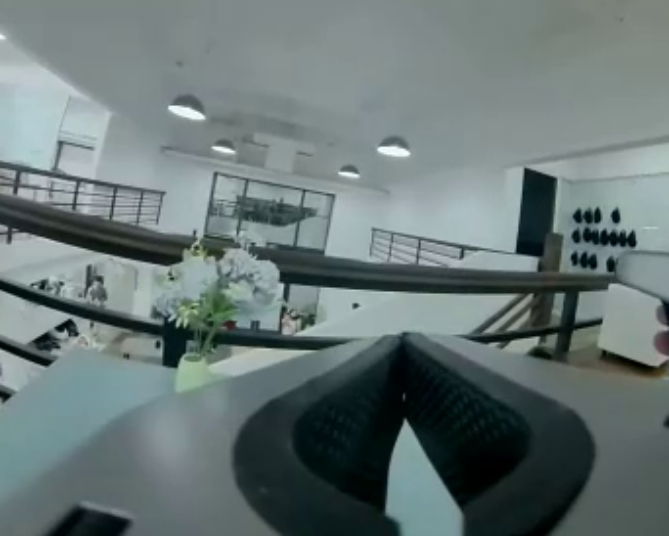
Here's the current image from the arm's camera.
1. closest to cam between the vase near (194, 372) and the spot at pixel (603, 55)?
vase near (194, 372)
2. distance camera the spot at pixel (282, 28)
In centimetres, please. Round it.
275
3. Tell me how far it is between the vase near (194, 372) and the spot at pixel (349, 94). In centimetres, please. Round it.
448
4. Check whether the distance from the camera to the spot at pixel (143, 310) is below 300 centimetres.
No
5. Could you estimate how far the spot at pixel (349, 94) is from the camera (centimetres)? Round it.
396
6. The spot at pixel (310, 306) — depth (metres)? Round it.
7.80
